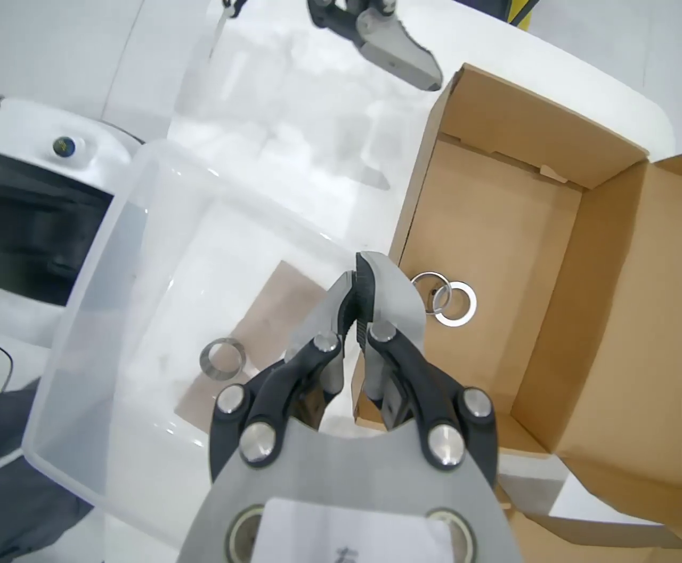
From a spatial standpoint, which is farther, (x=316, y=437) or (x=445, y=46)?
(x=445, y=46)

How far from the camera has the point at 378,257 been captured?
0.390 feet

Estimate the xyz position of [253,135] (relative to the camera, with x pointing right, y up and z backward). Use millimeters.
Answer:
(-97, 141, -259)

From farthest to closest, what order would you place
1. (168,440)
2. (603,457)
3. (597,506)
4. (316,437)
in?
(597,506), (168,440), (603,457), (316,437)

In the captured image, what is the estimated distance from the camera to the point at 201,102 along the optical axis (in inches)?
9.85

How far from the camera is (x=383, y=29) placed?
124 millimetres

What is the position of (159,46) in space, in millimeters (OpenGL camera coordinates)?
(-704, 833, -859)

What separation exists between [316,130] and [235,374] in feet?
0.925

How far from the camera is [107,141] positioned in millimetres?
543

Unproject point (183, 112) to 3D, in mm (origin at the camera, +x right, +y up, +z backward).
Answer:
(-169, 163, -250)

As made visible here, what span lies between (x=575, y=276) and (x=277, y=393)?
0.340 meters

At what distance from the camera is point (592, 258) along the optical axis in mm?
260

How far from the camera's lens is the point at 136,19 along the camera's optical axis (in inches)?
32.82

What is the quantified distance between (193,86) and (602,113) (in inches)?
18.35

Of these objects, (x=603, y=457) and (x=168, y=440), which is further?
(x=168, y=440)

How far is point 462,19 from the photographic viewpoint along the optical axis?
0.267 meters

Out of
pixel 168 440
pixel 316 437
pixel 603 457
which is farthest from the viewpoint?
pixel 168 440

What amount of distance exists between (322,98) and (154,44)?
112.8 cm

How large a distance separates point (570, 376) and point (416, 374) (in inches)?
11.15

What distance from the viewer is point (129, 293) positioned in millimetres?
268

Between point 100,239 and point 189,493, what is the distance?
0.331m

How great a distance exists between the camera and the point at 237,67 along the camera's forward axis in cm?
25.0

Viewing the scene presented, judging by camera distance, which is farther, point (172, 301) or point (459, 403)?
point (172, 301)
